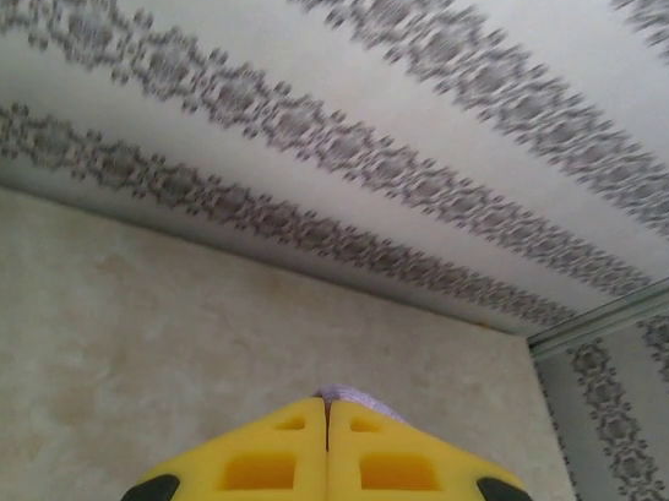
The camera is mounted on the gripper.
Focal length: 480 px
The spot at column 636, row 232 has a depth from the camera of 0.66 meters.
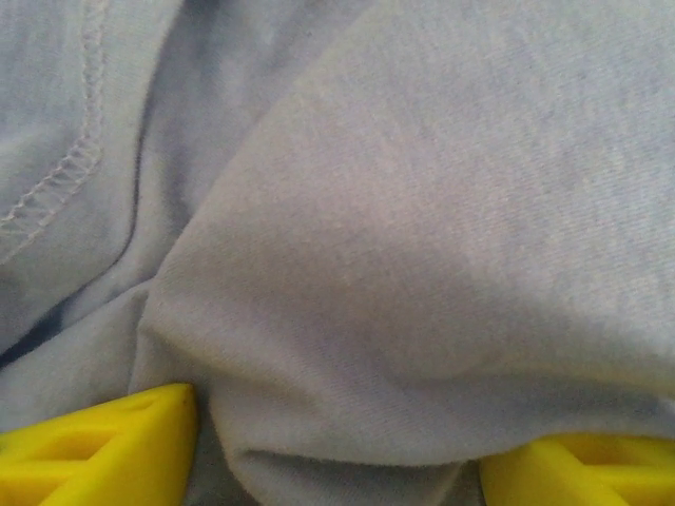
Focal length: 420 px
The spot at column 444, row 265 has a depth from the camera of 0.06 meters.
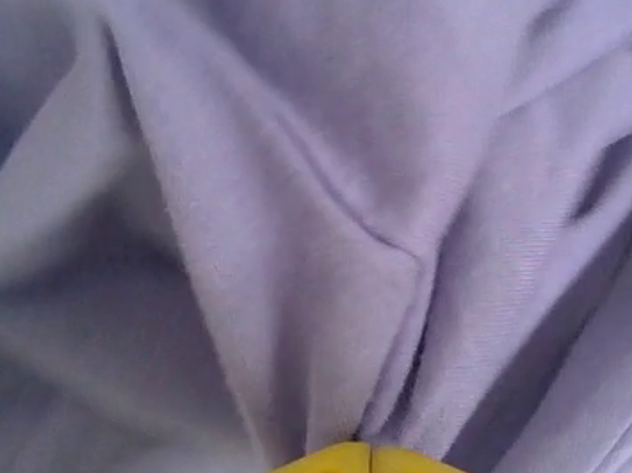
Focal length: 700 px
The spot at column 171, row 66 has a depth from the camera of 0.11 meters.
